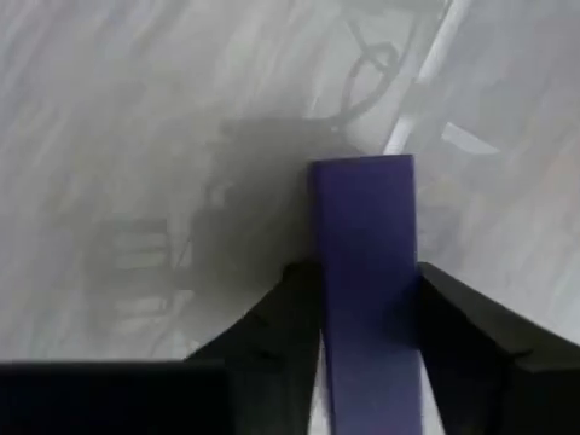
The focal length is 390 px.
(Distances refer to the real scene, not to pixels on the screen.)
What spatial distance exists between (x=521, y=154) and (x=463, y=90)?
0.025 metres

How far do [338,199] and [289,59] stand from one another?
0.128ft

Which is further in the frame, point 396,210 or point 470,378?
point 396,210

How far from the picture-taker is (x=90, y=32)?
0.315 feet

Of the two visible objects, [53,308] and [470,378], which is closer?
[470,378]

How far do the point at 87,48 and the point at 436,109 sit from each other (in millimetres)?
88

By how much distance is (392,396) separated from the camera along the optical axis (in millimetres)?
94

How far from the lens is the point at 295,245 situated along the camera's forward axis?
0.346 feet

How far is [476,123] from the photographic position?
0.105 metres

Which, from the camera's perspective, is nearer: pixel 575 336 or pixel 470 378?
pixel 470 378

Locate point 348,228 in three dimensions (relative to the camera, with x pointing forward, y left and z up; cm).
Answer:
(9.0, -1.4, -0.3)

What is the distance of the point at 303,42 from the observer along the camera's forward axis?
0.099m

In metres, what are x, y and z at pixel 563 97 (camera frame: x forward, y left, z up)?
(0.105, -0.078, 0.034)

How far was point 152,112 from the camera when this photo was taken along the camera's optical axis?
9.9 cm

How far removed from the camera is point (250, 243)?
0.343ft

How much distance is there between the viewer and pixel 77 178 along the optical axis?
10.0 cm

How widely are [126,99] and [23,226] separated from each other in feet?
0.130
